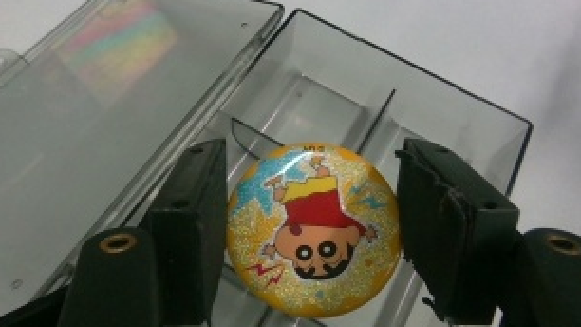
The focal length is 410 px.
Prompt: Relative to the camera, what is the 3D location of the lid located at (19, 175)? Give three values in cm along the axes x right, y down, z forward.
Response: (-12.5, 0.9, 20.1)

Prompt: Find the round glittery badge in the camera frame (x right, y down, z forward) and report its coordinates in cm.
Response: (0.8, 1.1, 9.1)

